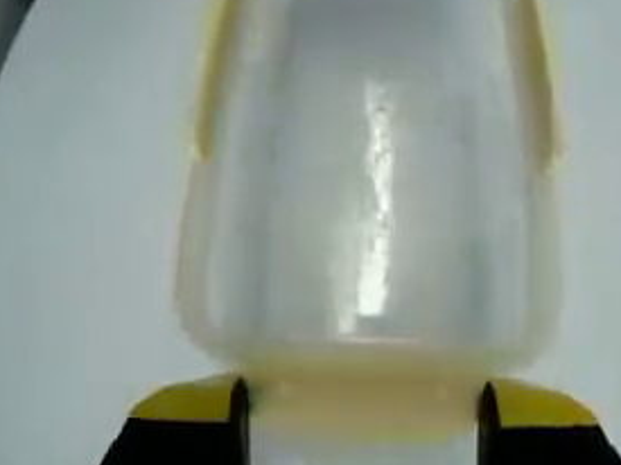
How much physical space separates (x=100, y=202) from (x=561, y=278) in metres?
0.243

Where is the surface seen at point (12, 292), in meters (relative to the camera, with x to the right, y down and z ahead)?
(-0.170, 0.039, 0.234)

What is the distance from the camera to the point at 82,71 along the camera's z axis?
0.269m

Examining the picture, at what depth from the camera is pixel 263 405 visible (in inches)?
4.61

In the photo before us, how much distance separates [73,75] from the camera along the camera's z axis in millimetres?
268

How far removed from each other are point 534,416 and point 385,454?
131 millimetres

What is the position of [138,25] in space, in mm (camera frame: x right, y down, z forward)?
(-114, -129, 275)

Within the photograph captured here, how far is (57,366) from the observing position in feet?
0.726

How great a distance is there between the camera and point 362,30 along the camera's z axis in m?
0.196

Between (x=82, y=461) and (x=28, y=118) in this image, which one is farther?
(x=28, y=118)

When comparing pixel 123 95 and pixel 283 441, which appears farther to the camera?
pixel 123 95

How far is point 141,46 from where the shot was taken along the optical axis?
270mm

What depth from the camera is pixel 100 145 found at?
253mm

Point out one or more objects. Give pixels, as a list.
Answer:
- container (373, 165)

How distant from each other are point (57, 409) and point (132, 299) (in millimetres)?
77

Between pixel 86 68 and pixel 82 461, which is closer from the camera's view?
pixel 82 461

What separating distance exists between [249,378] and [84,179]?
0.600 ft

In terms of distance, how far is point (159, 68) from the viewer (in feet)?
0.866
